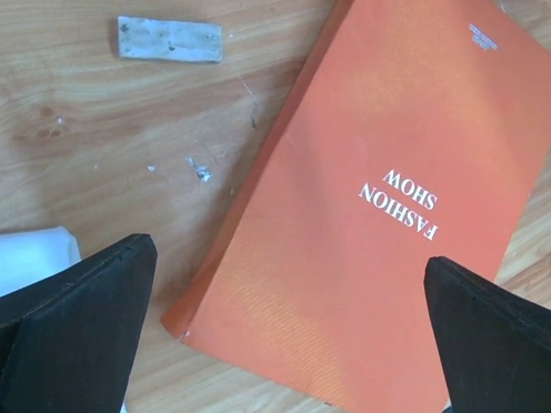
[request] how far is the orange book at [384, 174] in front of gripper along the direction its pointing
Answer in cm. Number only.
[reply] 11
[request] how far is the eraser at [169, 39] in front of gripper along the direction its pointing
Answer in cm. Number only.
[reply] 14
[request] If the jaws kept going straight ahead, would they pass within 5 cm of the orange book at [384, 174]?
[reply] No.
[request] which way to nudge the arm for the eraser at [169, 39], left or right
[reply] left
